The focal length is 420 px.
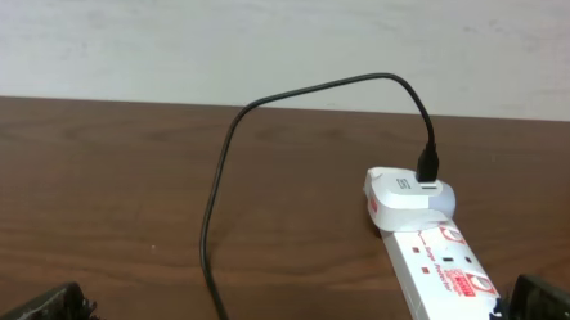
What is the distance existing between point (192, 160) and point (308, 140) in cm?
14.6

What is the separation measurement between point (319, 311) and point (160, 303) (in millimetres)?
113

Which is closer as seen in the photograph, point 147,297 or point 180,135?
point 147,297

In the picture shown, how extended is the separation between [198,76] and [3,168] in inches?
10.25

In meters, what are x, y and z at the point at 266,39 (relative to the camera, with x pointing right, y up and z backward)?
(-0.024, 0.162, -0.562)

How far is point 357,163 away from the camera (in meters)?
0.48

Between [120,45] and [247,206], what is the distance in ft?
1.01

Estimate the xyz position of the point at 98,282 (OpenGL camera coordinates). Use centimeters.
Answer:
(-13.8, -9.1, -30.8)

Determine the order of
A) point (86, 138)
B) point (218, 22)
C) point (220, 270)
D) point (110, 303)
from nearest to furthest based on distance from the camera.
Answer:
1. point (110, 303)
2. point (220, 270)
3. point (86, 138)
4. point (218, 22)

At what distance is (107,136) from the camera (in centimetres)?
50.1

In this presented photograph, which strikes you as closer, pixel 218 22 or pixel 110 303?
pixel 110 303

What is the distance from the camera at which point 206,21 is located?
1.792ft

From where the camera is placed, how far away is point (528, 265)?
1.165ft

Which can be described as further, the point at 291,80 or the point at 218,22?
the point at 291,80

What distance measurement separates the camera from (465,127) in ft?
1.96

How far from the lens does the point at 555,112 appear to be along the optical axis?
639 mm

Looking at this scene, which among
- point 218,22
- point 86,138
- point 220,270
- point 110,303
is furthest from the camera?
point 218,22

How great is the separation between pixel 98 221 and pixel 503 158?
0.47 metres

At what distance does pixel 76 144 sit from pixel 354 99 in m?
0.37

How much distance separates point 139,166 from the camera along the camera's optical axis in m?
0.45

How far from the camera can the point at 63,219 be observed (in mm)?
367

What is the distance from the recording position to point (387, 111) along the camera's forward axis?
0.62 metres

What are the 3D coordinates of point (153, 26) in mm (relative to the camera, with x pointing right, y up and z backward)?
(-170, 174, -545)
